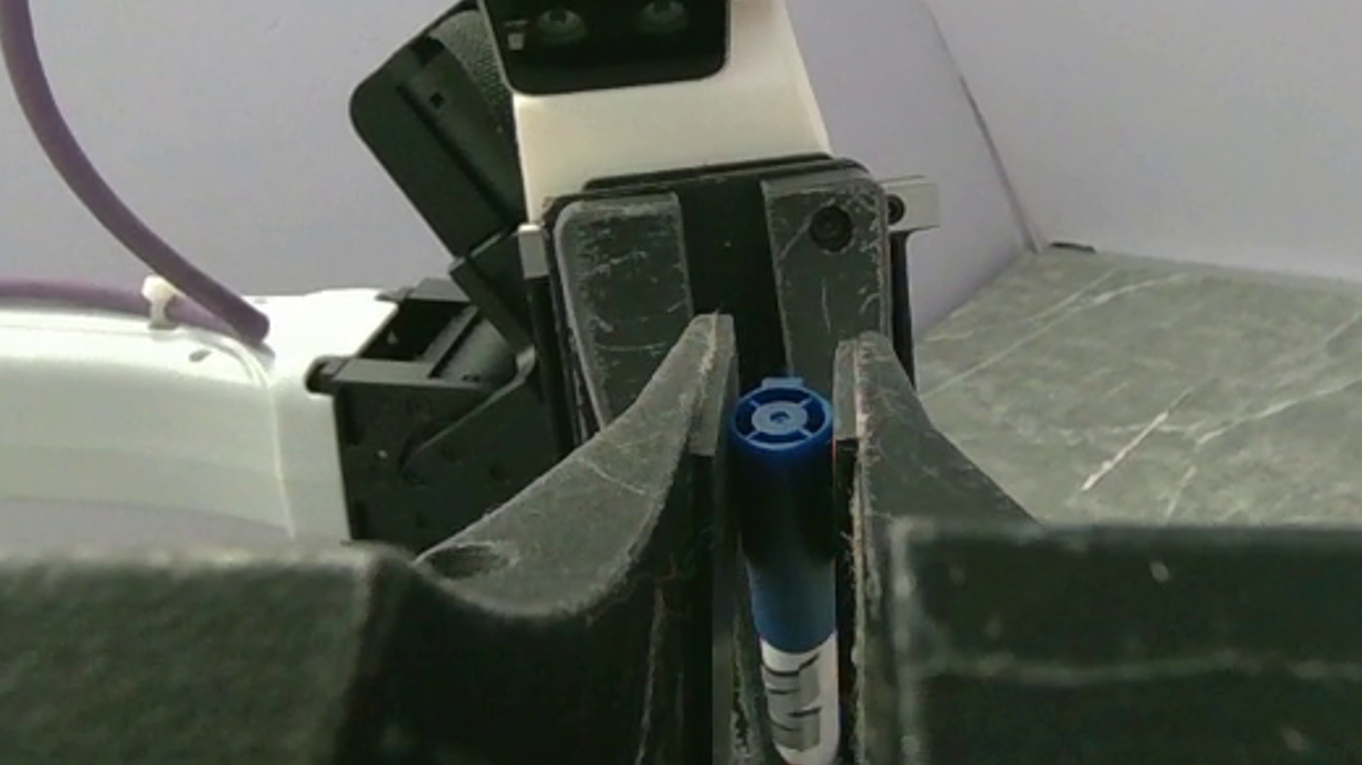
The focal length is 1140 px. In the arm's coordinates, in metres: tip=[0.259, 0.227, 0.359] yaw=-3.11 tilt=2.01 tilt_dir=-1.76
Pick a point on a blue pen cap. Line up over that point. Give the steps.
Blue pen cap: at (781, 417)
Going straight down, the gripper lands: below the picture
Error right in the picture ≈ 0.003 m
Error up in the picture ≈ -0.027 m (measured parallel to the ground, though from here the point appears above the landing spot)
Picture right, in the arm's axes = (cos(yaw), sin(yaw)) = (cos(-3.11), sin(-3.11)) = (-1.000, -0.032)
Picture up, in the arm's axes = (-sin(yaw), cos(yaw)) = (0.032, -1.000)
Move = error right × picture right + error up × picture up = 0.003 × (-1.000, -0.032) + (-0.027) × (0.032, -1.000) = (-0.004, 0.027) m
New position = tip + move = (0.259, 0.227) + (-0.004, 0.027) = (0.255, 0.254) m
Length of the move = √((-0.004)² + 0.027²) = 0.027 m
Lined up before the move (within 0.02 m)? 0.027 ≥ 0.02, so no
